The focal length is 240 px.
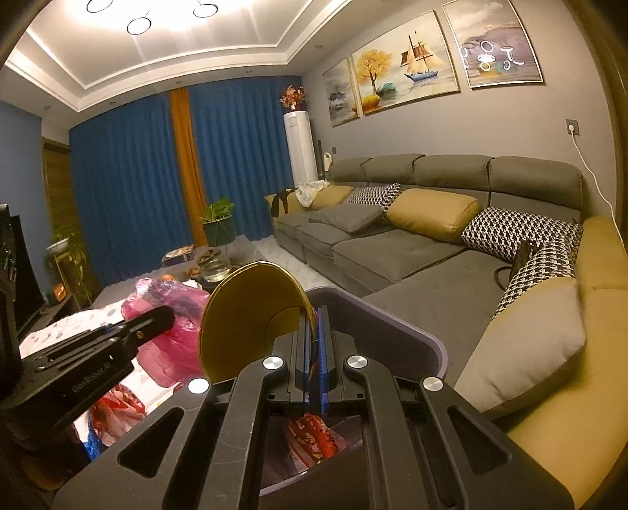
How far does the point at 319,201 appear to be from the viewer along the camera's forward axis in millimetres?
2452

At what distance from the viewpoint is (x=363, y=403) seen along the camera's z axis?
2.54 inches

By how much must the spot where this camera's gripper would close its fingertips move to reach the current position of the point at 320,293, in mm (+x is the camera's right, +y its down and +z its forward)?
(10, 15, 206)

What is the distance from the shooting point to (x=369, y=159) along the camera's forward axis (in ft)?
7.38

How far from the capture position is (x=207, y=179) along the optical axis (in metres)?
2.91

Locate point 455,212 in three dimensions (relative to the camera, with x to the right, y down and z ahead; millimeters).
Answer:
(813, -248, 1189)

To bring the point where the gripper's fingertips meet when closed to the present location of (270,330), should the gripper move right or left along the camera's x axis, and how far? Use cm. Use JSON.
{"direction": "left", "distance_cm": 2.6}

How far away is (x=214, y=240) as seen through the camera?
1294 millimetres

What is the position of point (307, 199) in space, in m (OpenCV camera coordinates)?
(-0.056, -0.615, 2.589)

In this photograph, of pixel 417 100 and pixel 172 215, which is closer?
pixel 417 100

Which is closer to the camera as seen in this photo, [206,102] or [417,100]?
[417,100]

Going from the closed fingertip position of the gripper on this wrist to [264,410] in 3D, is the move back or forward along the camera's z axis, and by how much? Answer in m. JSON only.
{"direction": "back", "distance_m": 0.068}

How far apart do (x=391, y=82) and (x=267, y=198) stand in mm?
1904

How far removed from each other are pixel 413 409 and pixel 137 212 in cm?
348.7

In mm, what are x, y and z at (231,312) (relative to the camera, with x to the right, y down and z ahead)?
(-45, 31, 126)

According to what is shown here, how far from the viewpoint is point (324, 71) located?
249.3 centimetres

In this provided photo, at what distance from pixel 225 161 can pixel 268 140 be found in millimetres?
676

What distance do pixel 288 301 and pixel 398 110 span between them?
2.28 meters

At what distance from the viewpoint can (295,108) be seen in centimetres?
293.6

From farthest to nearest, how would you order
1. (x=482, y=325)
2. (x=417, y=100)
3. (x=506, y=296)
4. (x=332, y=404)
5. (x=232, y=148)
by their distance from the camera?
(x=232, y=148) → (x=417, y=100) → (x=482, y=325) → (x=506, y=296) → (x=332, y=404)

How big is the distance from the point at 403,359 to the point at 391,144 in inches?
89.04

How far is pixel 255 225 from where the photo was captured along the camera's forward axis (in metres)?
3.36

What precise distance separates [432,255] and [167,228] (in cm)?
306.6

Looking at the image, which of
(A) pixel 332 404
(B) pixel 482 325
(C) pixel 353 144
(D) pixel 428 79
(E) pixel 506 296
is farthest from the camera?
(C) pixel 353 144

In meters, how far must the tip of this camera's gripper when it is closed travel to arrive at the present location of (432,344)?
0.12

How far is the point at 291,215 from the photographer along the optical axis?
250.4 centimetres

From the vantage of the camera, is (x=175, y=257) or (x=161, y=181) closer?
(x=175, y=257)
